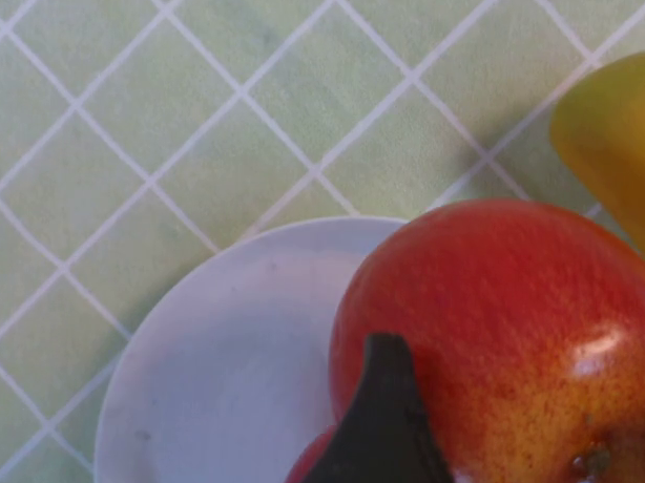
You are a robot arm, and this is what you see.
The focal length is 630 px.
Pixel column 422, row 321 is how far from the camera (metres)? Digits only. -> 0.122
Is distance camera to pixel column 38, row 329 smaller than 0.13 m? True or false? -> False.
